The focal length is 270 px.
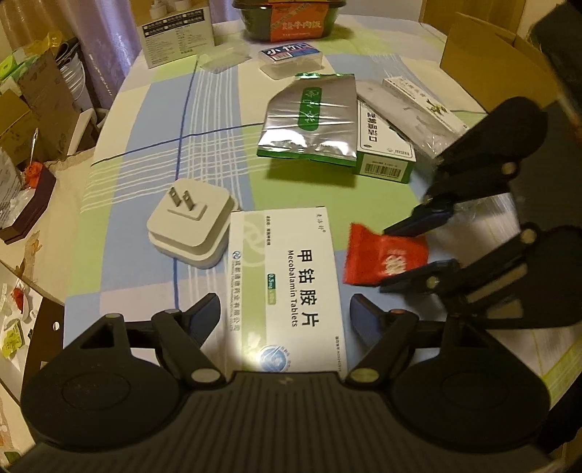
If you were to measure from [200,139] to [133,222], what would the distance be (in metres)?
0.117

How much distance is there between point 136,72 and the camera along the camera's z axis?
38.4cm

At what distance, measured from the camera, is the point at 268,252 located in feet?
0.585

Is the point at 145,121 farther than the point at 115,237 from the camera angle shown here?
Yes

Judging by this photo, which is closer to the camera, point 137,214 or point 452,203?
point 452,203

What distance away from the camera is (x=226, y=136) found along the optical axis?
279mm

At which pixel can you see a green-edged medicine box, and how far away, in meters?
[386, 146], 0.225 meters

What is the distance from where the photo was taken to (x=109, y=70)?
1.075 m

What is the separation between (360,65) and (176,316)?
0.431m

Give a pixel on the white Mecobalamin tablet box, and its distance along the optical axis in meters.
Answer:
(287, 287), 0.166 meters

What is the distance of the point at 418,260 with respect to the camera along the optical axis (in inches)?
6.91

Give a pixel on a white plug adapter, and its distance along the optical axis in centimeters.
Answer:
(189, 226), 18.8 centimeters

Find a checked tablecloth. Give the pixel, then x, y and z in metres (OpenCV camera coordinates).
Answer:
[153, 153], at (-0.149, -0.088, 0.270)

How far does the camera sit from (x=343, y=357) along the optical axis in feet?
0.468

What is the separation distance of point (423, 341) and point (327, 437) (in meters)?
0.062

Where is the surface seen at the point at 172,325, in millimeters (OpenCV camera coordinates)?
(-40, 33, 86)

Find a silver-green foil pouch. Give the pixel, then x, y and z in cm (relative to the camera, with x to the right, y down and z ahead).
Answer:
(309, 120), at (2.1, -9.8, 22.4)

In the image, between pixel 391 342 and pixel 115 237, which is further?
pixel 115 237

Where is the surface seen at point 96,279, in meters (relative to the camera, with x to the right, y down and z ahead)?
(-0.168, 0.042, 0.194)

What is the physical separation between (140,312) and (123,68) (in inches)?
61.84

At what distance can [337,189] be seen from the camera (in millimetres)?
238

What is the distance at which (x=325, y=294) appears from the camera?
163 mm
